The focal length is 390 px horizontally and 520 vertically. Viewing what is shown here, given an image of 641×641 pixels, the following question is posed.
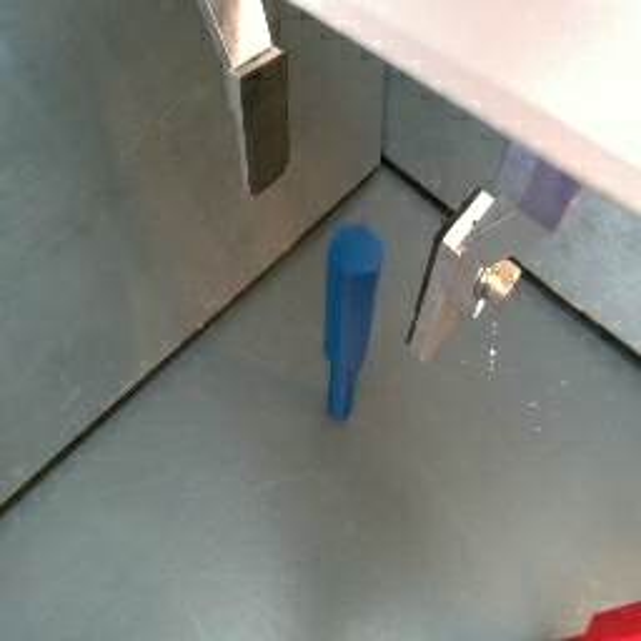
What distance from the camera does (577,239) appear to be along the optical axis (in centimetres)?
26.0

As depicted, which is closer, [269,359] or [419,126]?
[269,359]

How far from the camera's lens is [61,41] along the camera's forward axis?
202 mm

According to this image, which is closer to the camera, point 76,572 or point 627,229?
point 76,572

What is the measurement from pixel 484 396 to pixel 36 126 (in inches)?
10.70

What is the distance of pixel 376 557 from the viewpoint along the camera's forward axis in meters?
0.197

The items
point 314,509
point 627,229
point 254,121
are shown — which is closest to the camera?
point 254,121

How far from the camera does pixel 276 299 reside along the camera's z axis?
0.271 m

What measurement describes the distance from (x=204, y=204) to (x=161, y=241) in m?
0.032

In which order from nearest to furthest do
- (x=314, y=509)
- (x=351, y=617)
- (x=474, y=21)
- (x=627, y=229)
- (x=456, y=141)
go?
(x=474, y=21) → (x=351, y=617) → (x=314, y=509) → (x=627, y=229) → (x=456, y=141)

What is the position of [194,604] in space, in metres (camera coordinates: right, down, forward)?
(-0.057, 0.102, 0.188)

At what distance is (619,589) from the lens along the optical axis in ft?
0.626

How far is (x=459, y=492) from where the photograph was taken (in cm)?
21.2

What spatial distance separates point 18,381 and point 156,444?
0.073m

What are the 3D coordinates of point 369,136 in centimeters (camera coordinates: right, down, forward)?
(4.5, -11.2, 31.3)

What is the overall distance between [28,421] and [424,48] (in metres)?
0.228

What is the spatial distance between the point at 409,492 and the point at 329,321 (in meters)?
0.092

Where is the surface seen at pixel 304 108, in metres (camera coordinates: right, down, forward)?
(-0.006, -0.112, 0.273)

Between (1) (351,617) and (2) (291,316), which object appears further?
(2) (291,316)

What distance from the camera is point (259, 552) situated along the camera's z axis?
0.198 metres

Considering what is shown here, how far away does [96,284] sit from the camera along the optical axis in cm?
21.7

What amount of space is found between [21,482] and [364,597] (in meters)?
0.182

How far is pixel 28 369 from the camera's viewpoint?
0.203 meters
